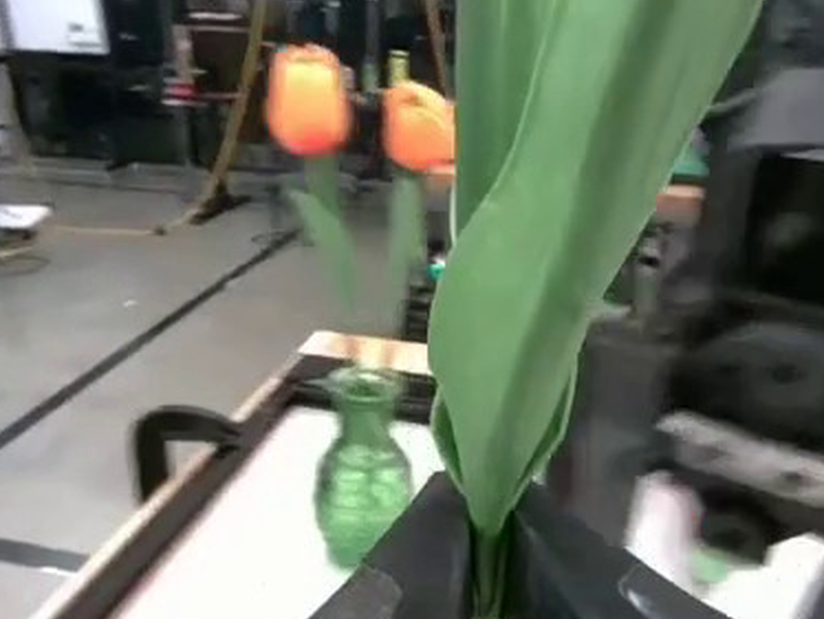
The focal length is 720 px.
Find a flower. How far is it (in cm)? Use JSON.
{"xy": [309, 104], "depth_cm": 31.3}
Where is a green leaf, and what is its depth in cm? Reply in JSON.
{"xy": [642, 40], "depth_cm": 7.4}
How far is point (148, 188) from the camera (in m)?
5.10
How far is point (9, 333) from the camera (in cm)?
295.7
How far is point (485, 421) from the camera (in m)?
0.09
